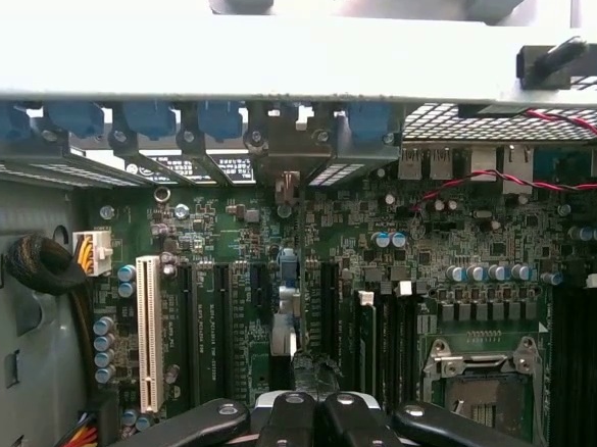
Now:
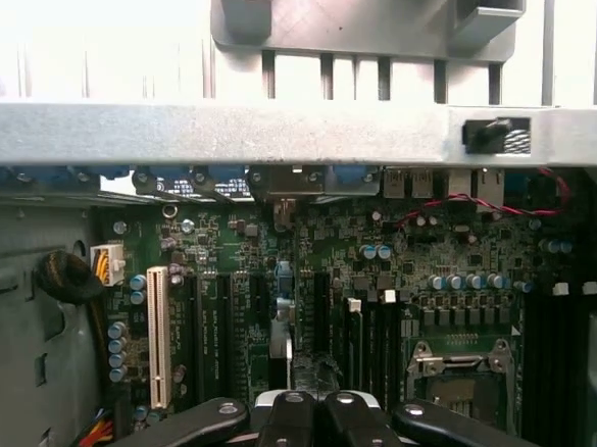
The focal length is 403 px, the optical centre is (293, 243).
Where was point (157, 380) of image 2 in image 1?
[148, 381]
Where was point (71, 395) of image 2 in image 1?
[50, 397]
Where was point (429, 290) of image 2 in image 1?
[447, 282]
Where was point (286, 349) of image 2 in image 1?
[289, 346]
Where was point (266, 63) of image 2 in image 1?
hidden
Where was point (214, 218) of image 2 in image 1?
[211, 203]
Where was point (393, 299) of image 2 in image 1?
[409, 291]
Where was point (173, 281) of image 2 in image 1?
[166, 271]
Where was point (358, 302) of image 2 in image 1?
[370, 294]
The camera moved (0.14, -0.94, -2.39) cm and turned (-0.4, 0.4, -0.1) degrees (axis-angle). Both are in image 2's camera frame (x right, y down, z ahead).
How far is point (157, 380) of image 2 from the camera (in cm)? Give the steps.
Same point in image 1: (148, 381)
Lens distortion: small
Without the rotation = (148, 381) rotated by (0.4, -0.4, 0.1) degrees = (145, 378)
Parallax in x = 145 − 157 = -12 px
Pixels from centre = 145 − 293 = -148 px
Depth = (focal length × move right − pixels from centre × move ahead) ÷ parallax = (403 × 0.14 − (-148) × (-2.39)) ÷ (-12) = (56.42 − 353.72) ÷ (-12) = -297.3 ÷ (-12) = 24.8 cm
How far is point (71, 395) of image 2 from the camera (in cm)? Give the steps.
Same point in image 1: (50, 397)
Lens distortion: small
Without the rotation = (50, 397) rotated by (0.4, -0.4, 0.1) degrees = (47, 394)
Parallax in x = 47 − 71 = -24 px
Pixels from centre = 47 − 293 = -246 px
Depth = (focal length × move right − pixels from centre × move ahead) ÷ parallax = (403 × 0.14 − (-246) × (-2.39)) ÷ (-24) = (56.42 − 587.94) ÷ (-24) = -531.52 ÷ (-24) = 22.1 cm
